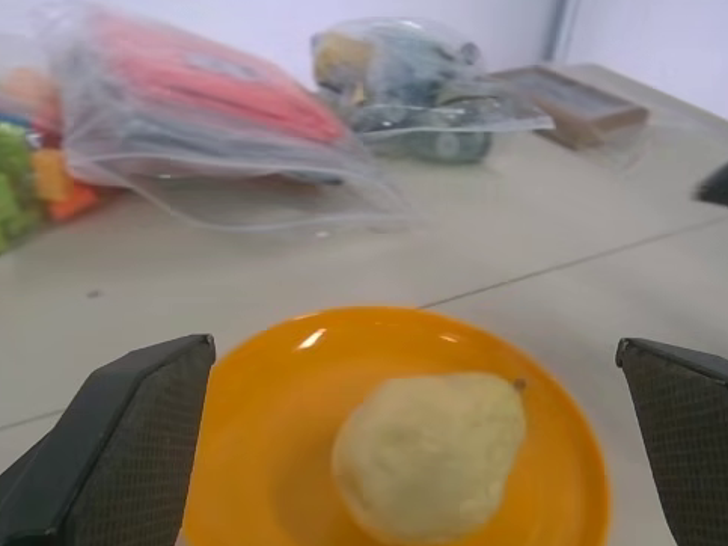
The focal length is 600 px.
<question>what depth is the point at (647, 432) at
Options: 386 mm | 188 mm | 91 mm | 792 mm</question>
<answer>91 mm</answer>
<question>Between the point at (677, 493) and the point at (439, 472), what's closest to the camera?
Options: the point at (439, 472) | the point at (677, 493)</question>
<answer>the point at (677, 493)</answer>
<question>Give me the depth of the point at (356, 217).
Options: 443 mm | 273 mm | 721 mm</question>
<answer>443 mm</answer>
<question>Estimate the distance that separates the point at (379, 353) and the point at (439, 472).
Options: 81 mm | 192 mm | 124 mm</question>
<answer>124 mm</answer>
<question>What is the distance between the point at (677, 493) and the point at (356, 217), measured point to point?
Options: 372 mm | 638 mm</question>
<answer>372 mm</answer>
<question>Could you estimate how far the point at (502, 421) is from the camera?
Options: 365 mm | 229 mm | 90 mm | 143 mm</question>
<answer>229 mm</answer>
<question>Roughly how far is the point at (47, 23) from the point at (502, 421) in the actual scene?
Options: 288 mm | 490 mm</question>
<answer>490 mm</answer>
